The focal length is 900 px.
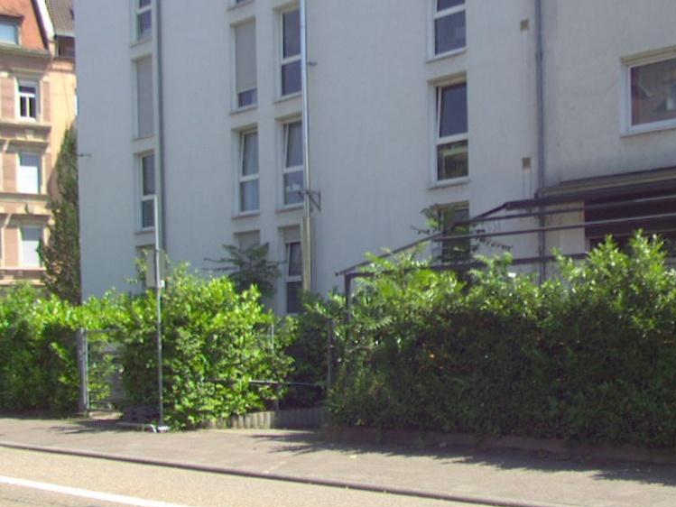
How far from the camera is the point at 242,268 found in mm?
22198

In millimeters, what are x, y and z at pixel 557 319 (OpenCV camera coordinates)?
(2685, 797, 11018)

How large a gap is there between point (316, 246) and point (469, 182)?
4466 mm

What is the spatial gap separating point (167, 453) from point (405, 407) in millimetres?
3845

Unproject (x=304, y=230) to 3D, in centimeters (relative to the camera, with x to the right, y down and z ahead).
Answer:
(-78, -51, 2149)

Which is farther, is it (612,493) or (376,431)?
(376,431)

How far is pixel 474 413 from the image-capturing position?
11.8 meters

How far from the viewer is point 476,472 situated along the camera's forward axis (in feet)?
34.4

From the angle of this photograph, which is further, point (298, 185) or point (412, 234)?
point (298, 185)

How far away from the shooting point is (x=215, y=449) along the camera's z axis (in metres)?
13.6

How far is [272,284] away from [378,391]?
9879 millimetres

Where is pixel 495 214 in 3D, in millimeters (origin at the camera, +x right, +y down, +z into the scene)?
(3237, -752, 18609)

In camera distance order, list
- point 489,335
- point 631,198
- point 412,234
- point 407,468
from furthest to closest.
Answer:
point 412,234
point 631,198
point 489,335
point 407,468

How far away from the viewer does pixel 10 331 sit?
1879 centimetres

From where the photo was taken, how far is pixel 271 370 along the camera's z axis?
57.3 feet

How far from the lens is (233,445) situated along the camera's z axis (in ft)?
46.3

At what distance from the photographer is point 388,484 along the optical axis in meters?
10.0

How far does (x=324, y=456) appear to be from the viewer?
40.5ft

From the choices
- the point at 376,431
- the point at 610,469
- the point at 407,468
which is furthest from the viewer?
the point at 376,431

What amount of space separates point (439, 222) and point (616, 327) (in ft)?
31.4

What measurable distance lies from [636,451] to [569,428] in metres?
0.86

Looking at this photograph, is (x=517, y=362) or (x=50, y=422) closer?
(x=517, y=362)

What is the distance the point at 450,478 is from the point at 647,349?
2676mm
